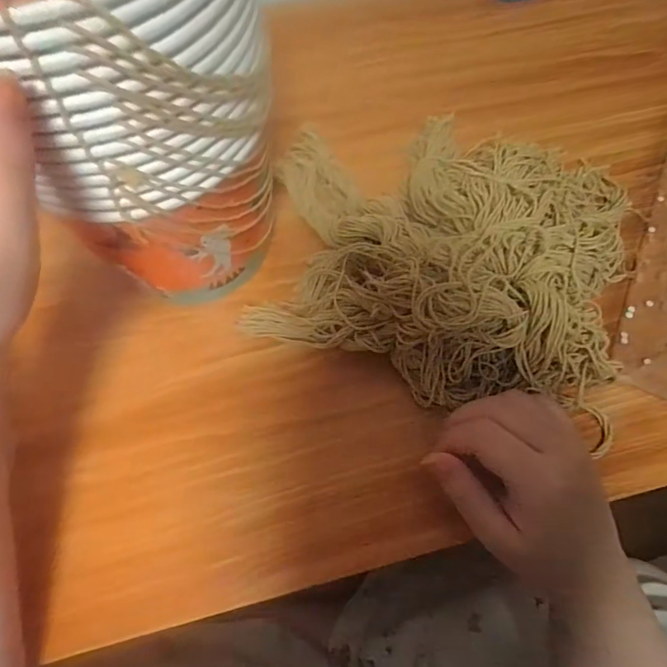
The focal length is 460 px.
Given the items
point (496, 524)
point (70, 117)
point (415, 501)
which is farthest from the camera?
point (415, 501)

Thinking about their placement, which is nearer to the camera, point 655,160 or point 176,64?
point 176,64

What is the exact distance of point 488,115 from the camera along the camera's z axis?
1.420 ft

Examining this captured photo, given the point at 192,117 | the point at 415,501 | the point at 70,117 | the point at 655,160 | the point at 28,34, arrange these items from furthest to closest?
1. the point at 655,160
2. the point at 415,501
3. the point at 192,117
4. the point at 70,117
5. the point at 28,34

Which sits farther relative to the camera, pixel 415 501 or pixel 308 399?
pixel 308 399

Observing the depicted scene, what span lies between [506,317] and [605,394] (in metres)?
0.102

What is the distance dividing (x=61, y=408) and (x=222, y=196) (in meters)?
0.196

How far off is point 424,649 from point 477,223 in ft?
1.286

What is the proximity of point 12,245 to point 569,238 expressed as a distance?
321 millimetres

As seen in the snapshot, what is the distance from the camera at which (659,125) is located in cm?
43.0

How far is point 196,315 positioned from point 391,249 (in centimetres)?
16.0

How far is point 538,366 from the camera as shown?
0.972ft

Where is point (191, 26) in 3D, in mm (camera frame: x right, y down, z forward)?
(-54, -118, 176)

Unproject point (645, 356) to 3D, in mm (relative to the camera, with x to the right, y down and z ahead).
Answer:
(224, 16, 330)

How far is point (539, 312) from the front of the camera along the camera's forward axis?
0.282 metres

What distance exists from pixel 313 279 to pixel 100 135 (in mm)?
186

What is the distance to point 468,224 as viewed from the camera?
0.336 metres

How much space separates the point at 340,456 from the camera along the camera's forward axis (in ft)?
1.017

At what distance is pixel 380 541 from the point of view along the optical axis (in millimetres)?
287

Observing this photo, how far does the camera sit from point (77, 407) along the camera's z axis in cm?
32.8

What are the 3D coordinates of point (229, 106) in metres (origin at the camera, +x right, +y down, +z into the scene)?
(-0.049, -0.108, 0.217)

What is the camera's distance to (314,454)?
0.315 m

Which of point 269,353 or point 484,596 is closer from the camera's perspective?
point 269,353
